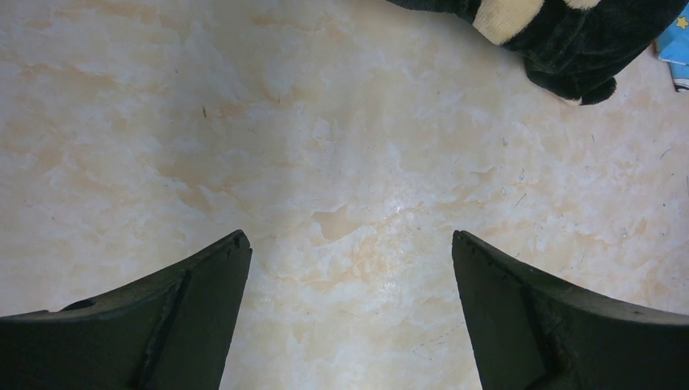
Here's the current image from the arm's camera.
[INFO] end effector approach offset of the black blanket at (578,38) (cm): 16.1
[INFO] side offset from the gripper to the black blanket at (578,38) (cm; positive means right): 16.1
